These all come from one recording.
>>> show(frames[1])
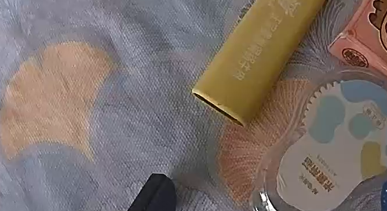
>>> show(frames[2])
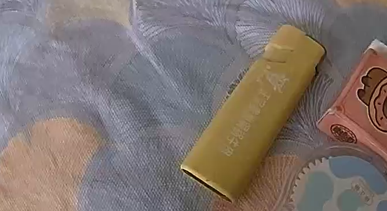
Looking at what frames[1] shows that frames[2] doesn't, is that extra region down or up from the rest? down
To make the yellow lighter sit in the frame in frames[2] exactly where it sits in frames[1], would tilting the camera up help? no
